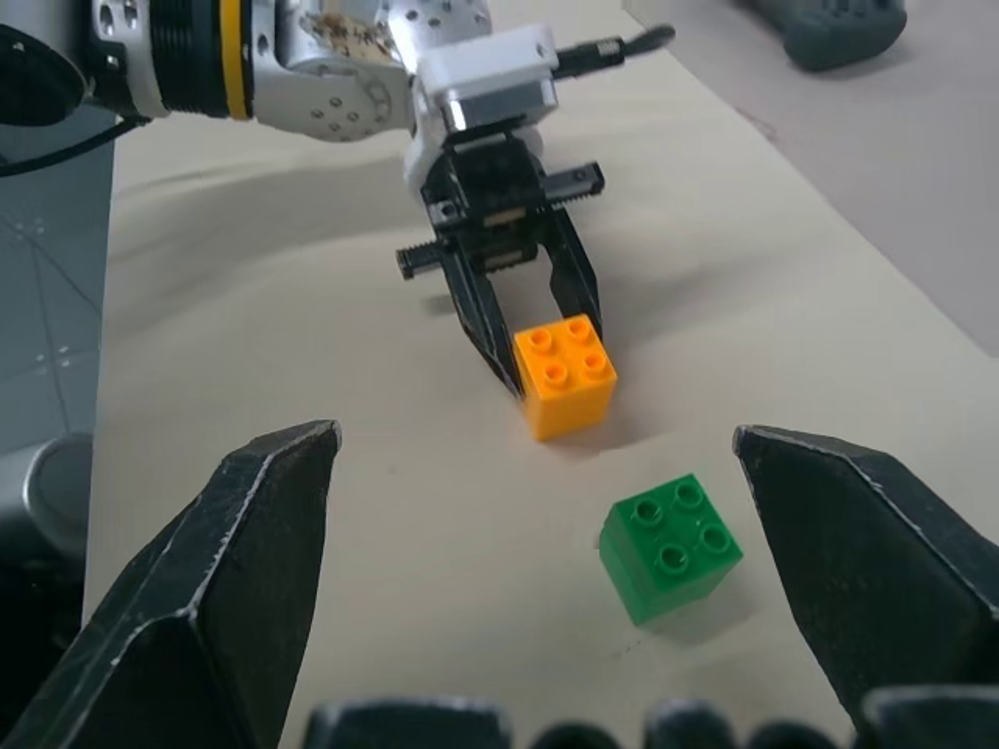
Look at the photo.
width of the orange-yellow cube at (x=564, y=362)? 3.3 centimeters
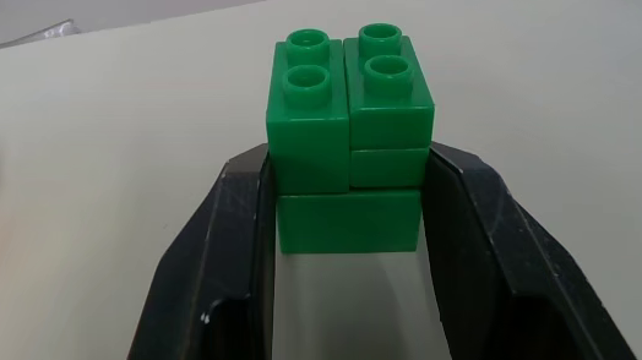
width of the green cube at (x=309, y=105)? 1.5 centimeters
